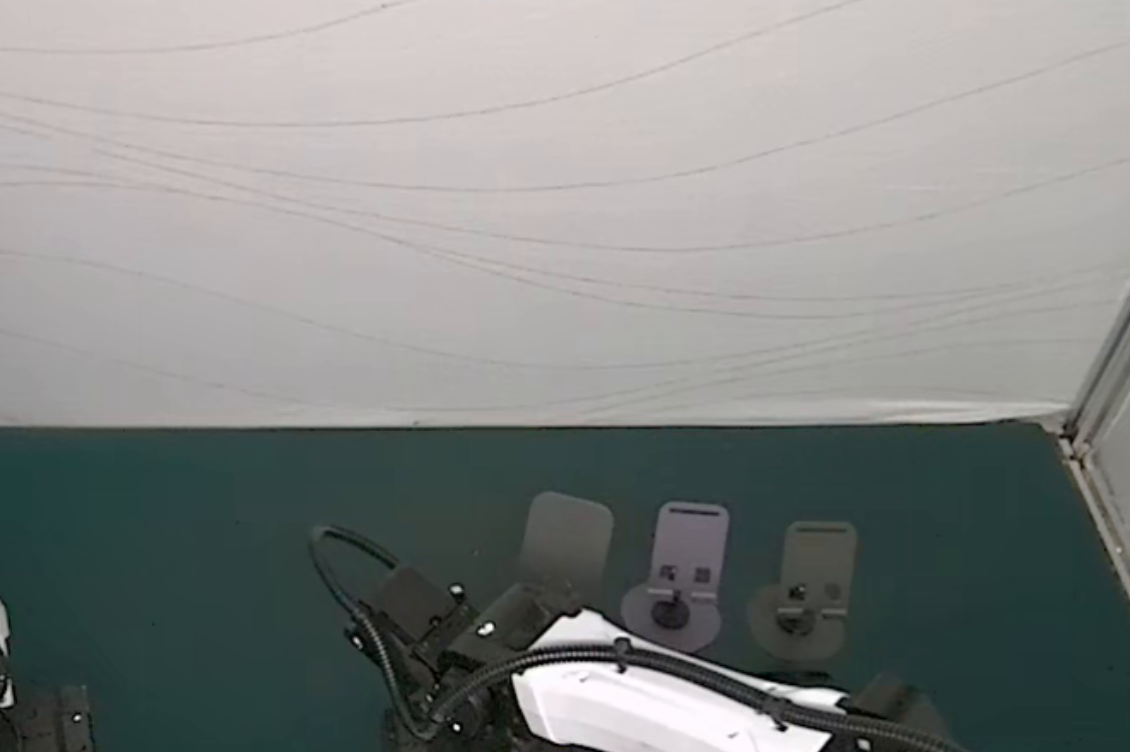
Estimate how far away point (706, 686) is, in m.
0.626
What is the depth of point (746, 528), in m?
1.025
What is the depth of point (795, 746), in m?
0.585
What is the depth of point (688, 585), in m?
1.054
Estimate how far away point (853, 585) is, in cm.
103.9
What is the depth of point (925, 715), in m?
0.582
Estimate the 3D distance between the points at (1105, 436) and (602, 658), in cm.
86.0
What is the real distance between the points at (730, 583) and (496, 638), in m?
0.390
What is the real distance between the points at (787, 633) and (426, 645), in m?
0.445
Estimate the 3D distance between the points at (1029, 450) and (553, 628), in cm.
77.7
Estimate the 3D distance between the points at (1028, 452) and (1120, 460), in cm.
10.0
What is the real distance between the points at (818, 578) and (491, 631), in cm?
42.6
